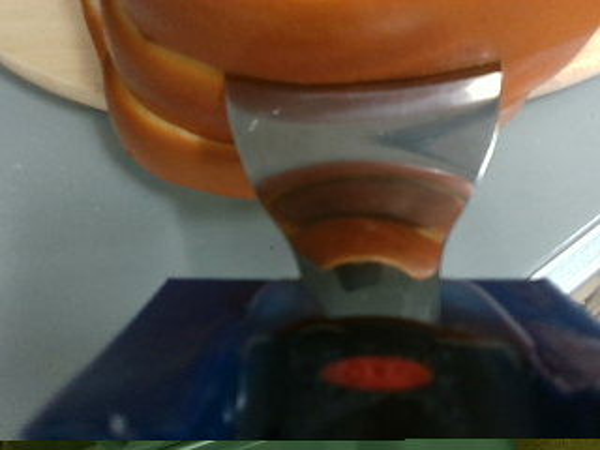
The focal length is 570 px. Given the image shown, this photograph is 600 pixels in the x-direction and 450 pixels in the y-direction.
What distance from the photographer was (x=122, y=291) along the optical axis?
0.129 m

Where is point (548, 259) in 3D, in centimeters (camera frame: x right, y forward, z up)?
(5.9, 14.3, -0.9)

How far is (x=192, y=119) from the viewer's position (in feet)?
0.353

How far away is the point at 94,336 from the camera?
0.125 metres

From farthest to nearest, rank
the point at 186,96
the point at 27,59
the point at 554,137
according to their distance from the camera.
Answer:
the point at 554,137
the point at 27,59
the point at 186,96

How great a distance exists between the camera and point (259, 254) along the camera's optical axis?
133 mm

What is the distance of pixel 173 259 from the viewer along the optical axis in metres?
0.131

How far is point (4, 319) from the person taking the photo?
4.94 inches

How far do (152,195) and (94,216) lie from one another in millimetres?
14

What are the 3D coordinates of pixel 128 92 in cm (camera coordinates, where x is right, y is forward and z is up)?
(-3.6, 11.3, 2.6)

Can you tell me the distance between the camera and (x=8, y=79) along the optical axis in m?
0.143

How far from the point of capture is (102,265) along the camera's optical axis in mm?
130

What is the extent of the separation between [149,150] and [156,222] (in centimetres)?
2.2

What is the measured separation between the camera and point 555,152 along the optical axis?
0.149 metres

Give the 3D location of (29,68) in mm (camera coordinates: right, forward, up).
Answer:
(-63, 129, 35)

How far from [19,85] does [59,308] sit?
0.058 metres

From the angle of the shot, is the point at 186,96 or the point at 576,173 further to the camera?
the point at 576,173

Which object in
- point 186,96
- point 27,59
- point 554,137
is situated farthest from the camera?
point 554,137

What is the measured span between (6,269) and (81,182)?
25 millimetres

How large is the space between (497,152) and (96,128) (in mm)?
100

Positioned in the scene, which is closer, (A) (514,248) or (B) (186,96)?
(B) (186,96)
